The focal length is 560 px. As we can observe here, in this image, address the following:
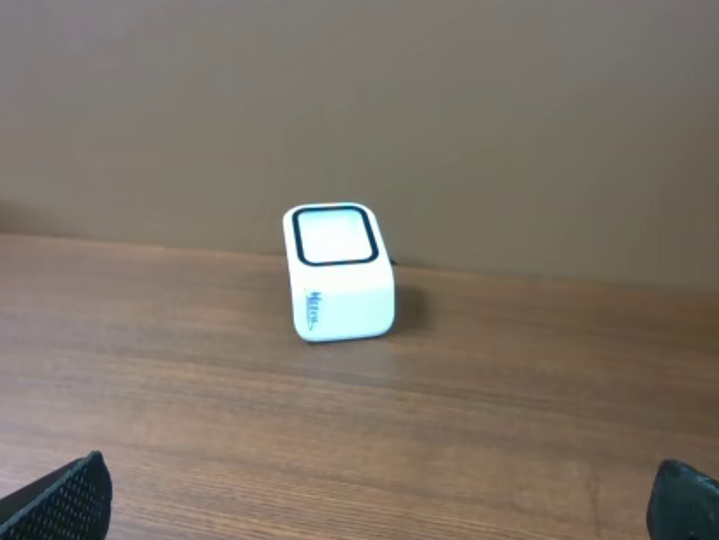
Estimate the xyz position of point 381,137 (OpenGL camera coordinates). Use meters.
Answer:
(0.023, 0.137, -0.585)

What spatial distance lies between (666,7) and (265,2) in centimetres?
36.9

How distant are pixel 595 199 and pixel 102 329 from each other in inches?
19.29

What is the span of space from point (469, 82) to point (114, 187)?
1.410ft

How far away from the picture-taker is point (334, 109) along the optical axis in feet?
1.91

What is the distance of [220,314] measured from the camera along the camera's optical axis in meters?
0.54

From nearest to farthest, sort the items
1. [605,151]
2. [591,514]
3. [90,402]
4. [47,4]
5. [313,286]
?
[591,514] → [90,402] → [313,286] → [605,151] → [47,4]

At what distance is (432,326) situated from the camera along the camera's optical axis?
20.17 inches

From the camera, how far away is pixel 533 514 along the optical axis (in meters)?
0.32

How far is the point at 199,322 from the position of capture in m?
0.52

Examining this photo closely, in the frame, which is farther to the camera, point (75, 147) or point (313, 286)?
point (75, 147)

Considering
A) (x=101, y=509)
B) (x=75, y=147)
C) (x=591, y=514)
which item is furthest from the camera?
(x=75, y=147)

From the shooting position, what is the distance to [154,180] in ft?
2.18

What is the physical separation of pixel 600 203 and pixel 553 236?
0.06 metres

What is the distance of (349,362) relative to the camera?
1.510 feet

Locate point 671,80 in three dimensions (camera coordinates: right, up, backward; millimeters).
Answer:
(286, 173, -503)

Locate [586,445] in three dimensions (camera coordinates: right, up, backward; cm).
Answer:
(15.2, -11.8, -36.7)

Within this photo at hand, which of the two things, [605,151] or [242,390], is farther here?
[605,151]

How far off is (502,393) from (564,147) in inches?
10.52

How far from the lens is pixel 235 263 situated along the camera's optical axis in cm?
64.2

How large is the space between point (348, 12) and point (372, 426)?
1.272 ft

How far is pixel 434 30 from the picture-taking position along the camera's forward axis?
53.0 cm

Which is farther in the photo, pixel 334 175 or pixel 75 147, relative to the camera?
pixel 75 147
